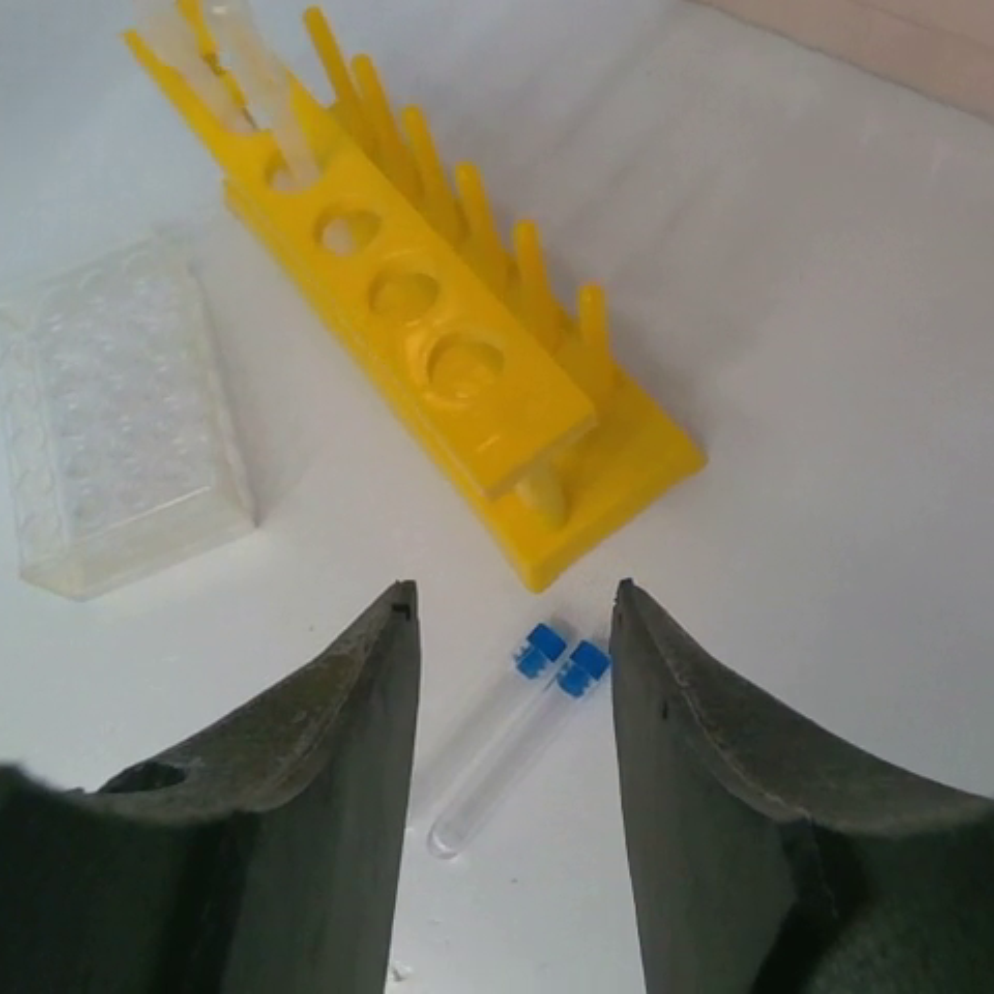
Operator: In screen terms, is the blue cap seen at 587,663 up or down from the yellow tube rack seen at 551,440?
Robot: down
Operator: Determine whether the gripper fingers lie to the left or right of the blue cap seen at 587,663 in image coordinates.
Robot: left
